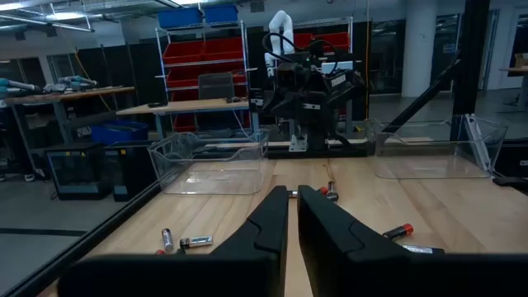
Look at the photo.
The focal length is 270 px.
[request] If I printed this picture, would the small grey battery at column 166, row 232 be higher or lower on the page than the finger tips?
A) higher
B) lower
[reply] B)
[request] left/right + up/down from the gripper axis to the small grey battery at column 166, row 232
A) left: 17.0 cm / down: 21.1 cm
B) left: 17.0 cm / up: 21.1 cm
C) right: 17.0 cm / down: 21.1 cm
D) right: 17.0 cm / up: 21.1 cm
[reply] A)
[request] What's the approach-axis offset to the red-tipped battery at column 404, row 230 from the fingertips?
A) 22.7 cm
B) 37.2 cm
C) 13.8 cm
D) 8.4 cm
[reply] A)
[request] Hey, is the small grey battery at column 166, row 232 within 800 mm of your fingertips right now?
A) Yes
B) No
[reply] A)
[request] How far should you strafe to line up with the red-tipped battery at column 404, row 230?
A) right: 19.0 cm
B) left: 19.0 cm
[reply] A)
